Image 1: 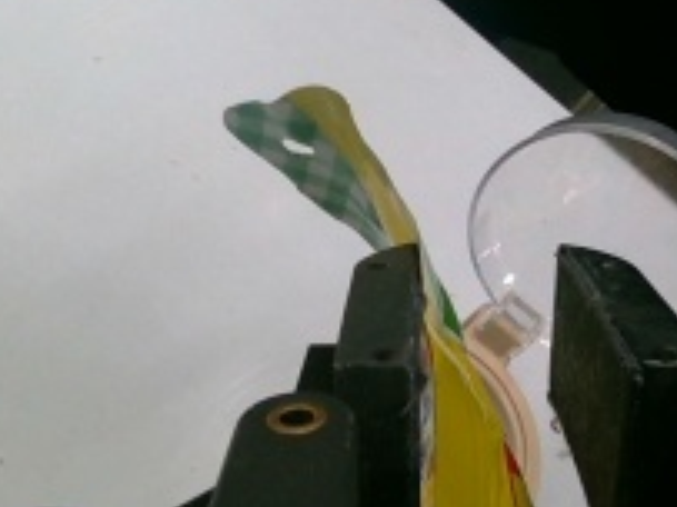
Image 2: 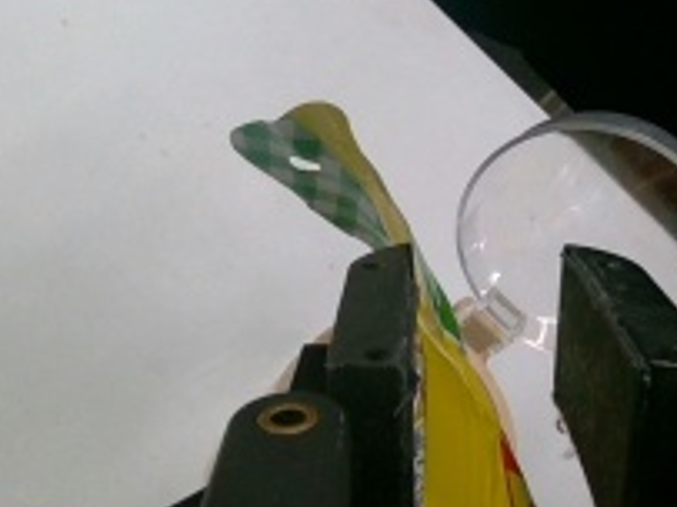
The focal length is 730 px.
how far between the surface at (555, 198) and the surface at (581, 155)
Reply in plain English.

I get 1.7 centimetres.

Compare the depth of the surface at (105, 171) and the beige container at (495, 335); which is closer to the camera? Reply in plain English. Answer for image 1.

The beige container at (495, 335) is nearer.

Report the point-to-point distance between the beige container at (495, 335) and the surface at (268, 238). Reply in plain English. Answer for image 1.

Looks like 14.3 centimetres.

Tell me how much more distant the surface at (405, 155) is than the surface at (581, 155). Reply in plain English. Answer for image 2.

Roughly 20.3 centimetres farther from the camera.

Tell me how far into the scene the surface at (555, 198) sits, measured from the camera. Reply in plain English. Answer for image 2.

21.5 centimetres, roughly.

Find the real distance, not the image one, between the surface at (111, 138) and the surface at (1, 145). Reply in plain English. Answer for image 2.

Approximately 4.4 centimetres.

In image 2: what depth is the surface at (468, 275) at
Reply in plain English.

That's 22.9 centimetres.

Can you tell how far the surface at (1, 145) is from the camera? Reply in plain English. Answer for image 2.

The depth is 31.3 centimetres.

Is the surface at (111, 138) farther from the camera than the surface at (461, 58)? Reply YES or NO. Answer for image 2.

NO

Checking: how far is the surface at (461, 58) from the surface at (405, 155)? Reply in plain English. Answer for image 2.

~10.3 centimetres

